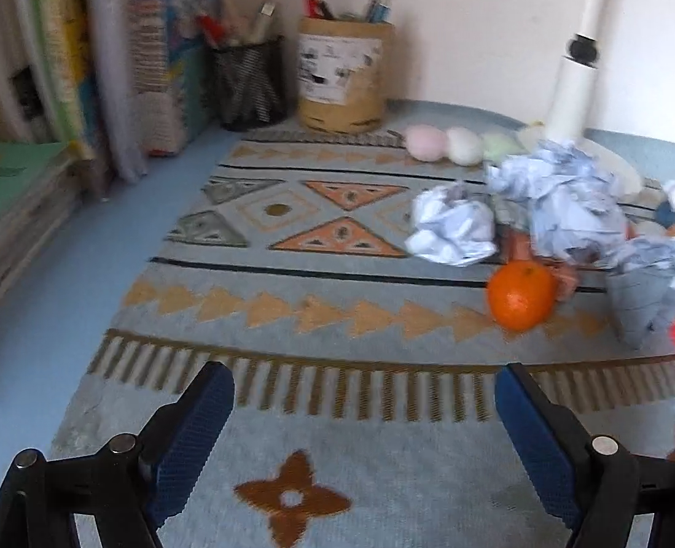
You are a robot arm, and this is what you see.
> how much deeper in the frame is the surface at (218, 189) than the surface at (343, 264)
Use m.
0.064 meters
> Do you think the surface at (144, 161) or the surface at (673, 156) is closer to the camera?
The surface at (144, 161)
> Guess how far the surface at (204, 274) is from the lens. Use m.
0.213 meters
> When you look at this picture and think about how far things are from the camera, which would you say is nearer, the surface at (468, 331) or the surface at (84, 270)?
The surface at (468, 331)
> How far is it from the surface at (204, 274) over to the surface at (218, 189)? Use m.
0.100 meters
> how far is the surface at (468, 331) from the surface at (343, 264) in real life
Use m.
0.082 meters
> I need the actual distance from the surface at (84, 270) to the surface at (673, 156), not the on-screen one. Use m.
0.721 meters
